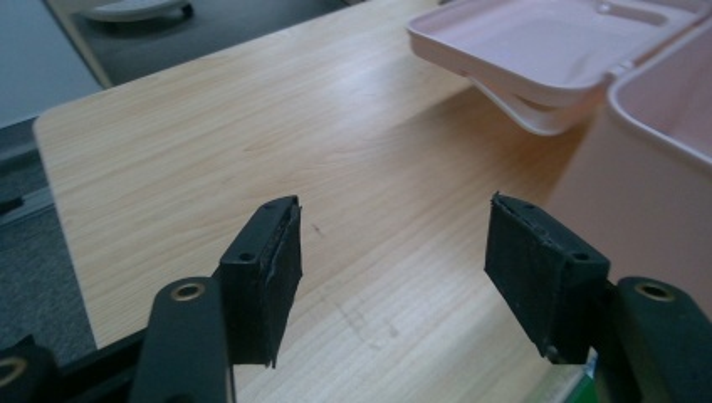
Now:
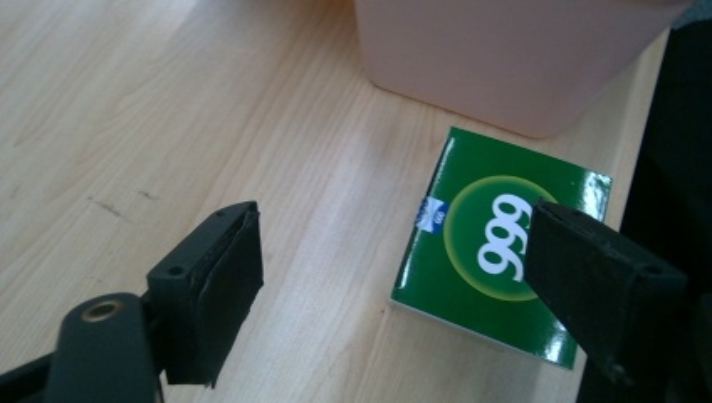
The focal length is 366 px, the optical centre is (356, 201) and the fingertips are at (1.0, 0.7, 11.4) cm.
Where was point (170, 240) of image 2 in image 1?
[320, 274]
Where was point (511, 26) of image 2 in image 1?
out of view
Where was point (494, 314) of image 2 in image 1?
out of view
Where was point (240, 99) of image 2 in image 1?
[421, 196]
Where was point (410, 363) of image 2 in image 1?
out of view
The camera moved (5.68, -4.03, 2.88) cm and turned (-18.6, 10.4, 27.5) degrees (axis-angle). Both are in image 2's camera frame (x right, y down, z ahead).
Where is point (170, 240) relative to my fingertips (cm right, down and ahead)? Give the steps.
Match in image 1: (320, 274)
Lens distortion: small
Without the rotation = (320, 274) rotated by (18.6, -10.4, -27.5) degrees = (265, 183)
Disparity in x = 265 - 170 = 95 px
Pixels from centre = 265 - 356 = -91 px
Depth = (focal length * move right - pixels from centre * move ahead) / disparity = (366 * 5.68 - (-91) * 2.88) / 95 = (2078.88 - (-262.08)) / 95 = 2340.96 / 95 = 24.6 cm
Right of the camera = (x - centre x) * depth / focal length = (170 - 356) * 24.6 / 366 = -12.5 cm
Down from the camera = (y - centre y) * depth / focal length = (240 - 201) * 24.6 / 366 = 2.6 cm
Offset = (right, down, depth) - fingertips = (-12.5, 2.6, 24.6) - (1.0, 0.7, 11.4) = (-13.5, 1.9, 13.2) cm
If I closed now, would that point be between the fingertips? no
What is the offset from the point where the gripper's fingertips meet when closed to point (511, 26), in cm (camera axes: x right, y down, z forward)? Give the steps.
Match in image 1: out of view, so can't triangulate
Depth by eye ≈ 17.3 cm
Right of the camera = (x - centre x) * depth / focal length = (511 - 356) * 17.3 / 366 = 7.3 cm
Down from the camera = (y - centre y) * depth / focal length = (26 - 201) * 17.3 / 366 = -8.3 cm
Offset = (right, down, depth) - fingertips = (7.3, -8.3, 17.3) - (1.0, 0.7, 11.4) = (6.3, -9.0, 5.9) cm
If I closed now, would that point be between the fingertips? no
